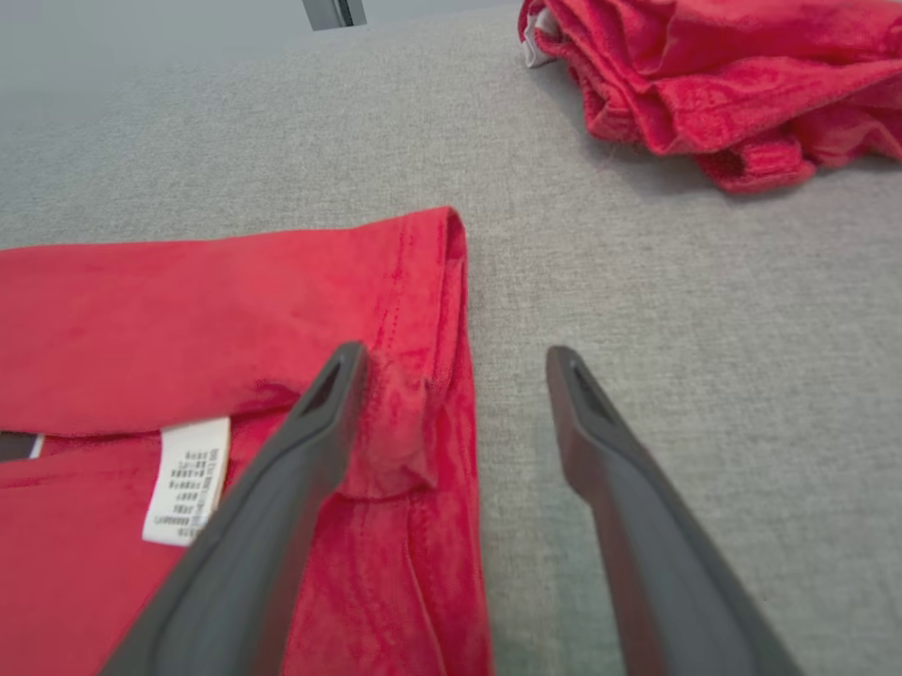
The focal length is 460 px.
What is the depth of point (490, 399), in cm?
13.2
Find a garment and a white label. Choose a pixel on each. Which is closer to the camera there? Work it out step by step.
Garment: at (72, 345), depth ≈ 15.2 cm
White label: at (194, 463), depth ≈ 11.9 cm
Comparison: 11.9 < 15.2
Closer: white label
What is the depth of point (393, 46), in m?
0.270
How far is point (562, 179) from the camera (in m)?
0.178
